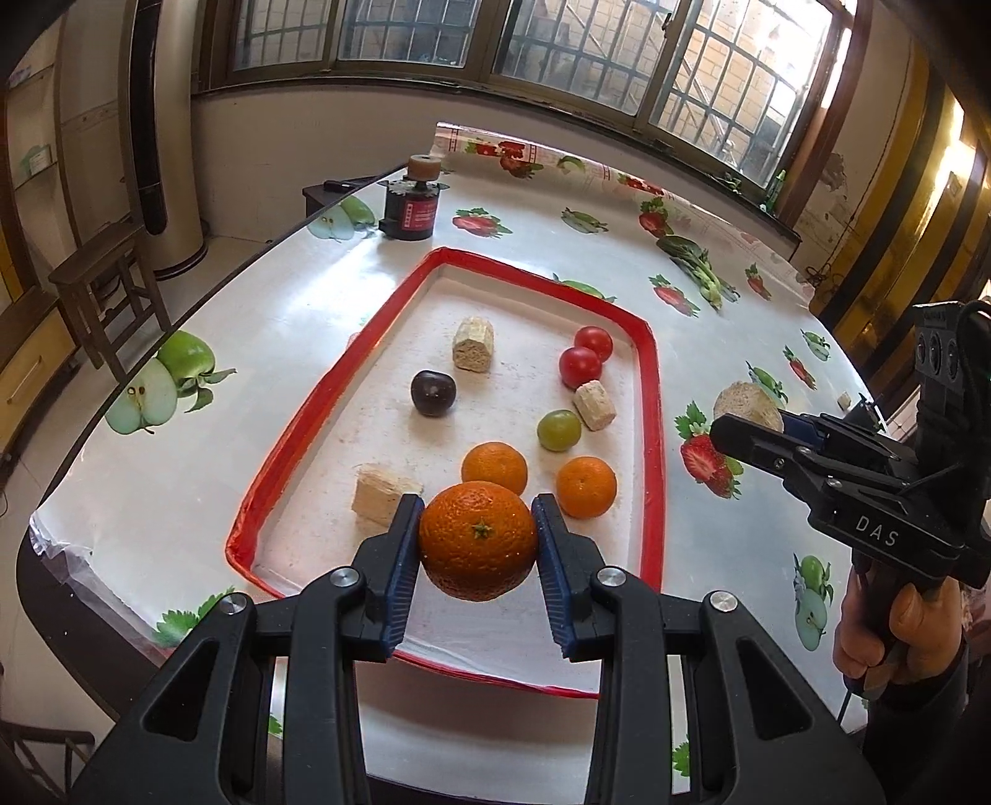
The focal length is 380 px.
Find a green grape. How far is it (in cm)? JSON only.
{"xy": [558, 431], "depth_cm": 22.5}
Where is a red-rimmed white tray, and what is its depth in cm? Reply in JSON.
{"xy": [297, 529], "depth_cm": 17.3}
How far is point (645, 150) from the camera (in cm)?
100.6
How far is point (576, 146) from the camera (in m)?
1.076
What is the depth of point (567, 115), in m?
1.000
